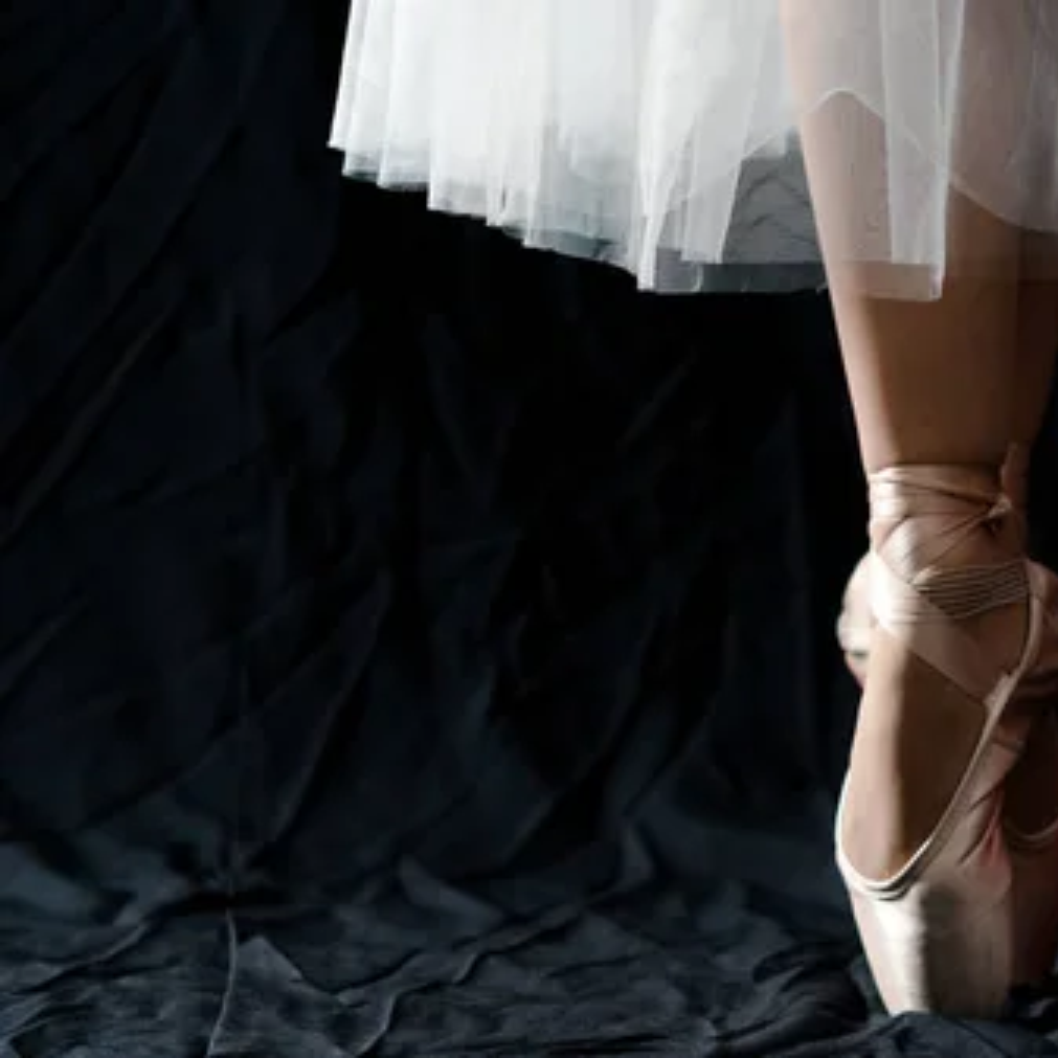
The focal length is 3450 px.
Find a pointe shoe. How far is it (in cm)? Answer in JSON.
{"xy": [968, 846], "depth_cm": 178.5}
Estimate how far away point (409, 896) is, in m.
2.195
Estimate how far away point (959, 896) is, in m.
1.782
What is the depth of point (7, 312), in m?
2.354
